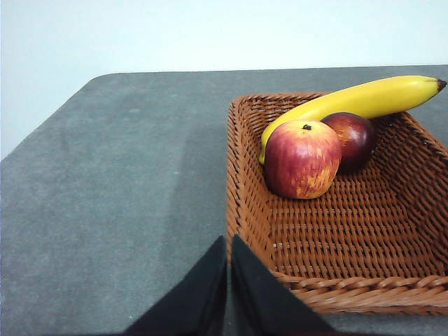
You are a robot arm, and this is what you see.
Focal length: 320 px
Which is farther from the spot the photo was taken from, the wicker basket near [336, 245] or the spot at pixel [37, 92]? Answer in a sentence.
The spot at pixel [37, 92] is farther.
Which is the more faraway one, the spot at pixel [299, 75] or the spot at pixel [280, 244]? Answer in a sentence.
The spot at pixel [299, 75] is further away.
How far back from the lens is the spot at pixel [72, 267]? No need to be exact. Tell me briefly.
About 0.26 m.
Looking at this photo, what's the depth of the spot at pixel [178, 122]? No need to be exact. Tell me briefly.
0.49 m, roughly.
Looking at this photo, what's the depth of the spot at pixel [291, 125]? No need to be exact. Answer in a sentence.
It's roughly 0.30 m from the lens.
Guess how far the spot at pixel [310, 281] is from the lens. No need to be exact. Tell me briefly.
About 0.18 m.
